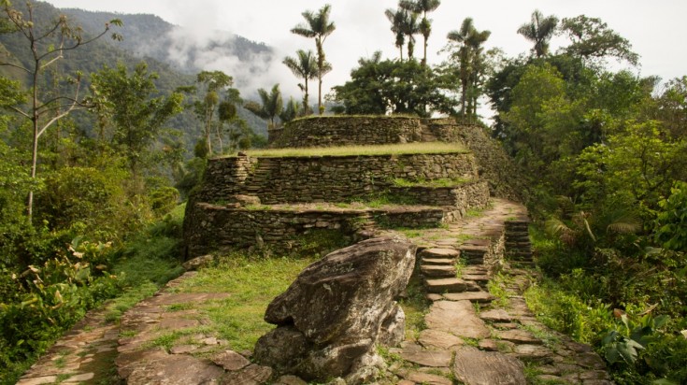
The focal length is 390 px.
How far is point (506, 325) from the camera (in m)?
4.95
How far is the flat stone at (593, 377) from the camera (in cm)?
388.7
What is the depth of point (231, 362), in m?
3.87
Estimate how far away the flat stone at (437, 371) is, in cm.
373.8
